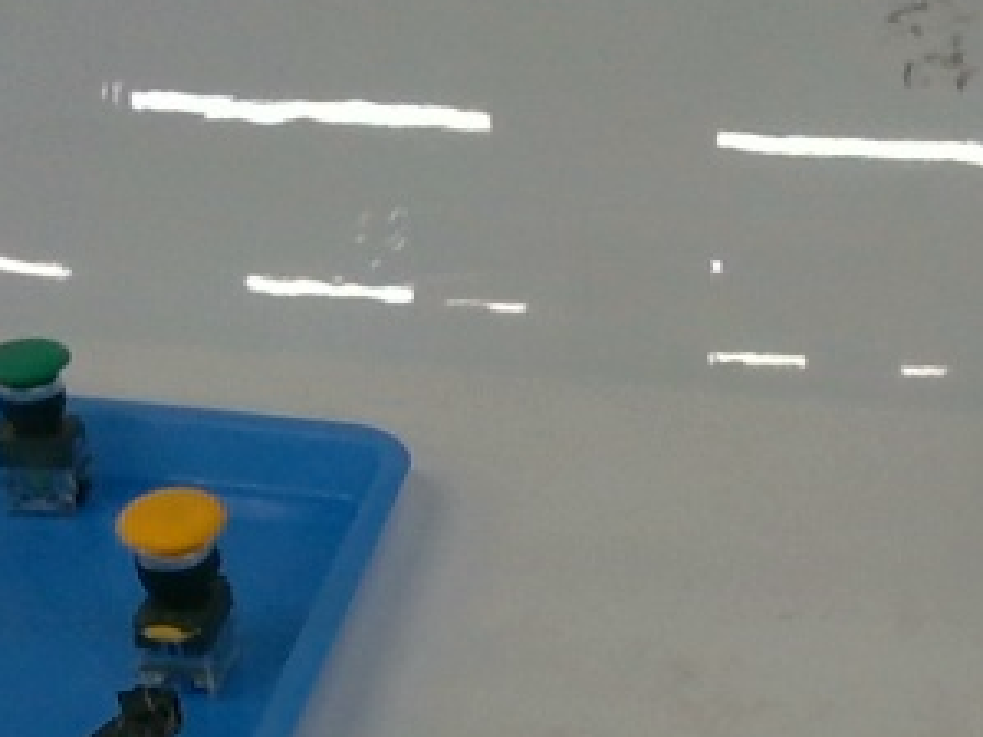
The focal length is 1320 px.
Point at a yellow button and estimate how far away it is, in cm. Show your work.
Pixel: (172, 521)
Opposite edges: (119, 521), (225, 521)
Size in pixels = 225 - 119 = 106 px
True size ≈ 3.8 cm
Depth = focal length · true size / size in pixels = 1320 · 3.8 / 106 = 47.3 cm
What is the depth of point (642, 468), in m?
0.68
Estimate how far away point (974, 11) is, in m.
0.74
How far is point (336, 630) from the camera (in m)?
0.50
